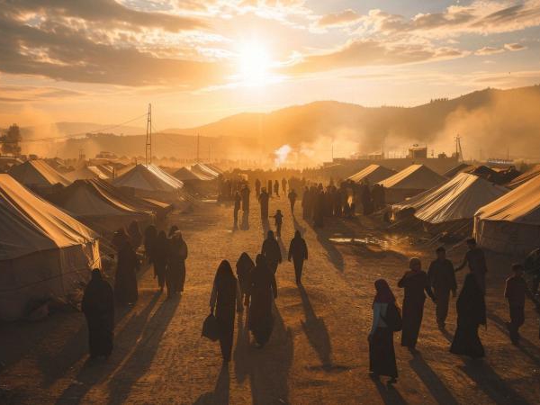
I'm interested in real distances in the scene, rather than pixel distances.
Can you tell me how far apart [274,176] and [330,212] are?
40904mm

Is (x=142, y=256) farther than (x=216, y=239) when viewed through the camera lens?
No

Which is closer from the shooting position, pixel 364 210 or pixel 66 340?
pixel 66 340

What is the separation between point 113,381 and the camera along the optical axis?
756 centimetres

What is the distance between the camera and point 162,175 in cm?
3600

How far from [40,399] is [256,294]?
3796 millimetres

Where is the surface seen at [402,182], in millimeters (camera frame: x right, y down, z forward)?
(8604, -1313, 36342)

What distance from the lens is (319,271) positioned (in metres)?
16.2

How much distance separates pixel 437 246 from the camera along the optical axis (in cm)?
2088

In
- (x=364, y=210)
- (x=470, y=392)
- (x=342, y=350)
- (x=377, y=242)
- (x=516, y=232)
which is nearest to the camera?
(x=470, y=392)

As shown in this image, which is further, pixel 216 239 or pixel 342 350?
pixel 216 239

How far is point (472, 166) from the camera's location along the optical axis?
3668 centimetres

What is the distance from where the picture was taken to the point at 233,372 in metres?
8.04

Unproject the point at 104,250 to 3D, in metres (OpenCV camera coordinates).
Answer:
(-5.00, 1.46, 16.58)

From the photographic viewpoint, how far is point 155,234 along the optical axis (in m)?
15.0

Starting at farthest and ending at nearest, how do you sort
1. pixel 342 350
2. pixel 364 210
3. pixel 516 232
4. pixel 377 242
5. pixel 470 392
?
1. pixel 364 210
2. pixel 377 242
3. pixel 516 232
4. pixel 342 350
5. pixel 470 392

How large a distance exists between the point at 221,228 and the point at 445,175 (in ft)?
70.8

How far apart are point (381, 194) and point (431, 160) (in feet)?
133

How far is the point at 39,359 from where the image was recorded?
8.43 m

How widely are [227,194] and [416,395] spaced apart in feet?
126

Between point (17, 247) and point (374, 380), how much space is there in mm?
7502

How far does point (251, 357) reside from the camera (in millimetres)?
8729

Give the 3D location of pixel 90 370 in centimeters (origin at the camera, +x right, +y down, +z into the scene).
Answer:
(-263, 246, 800)
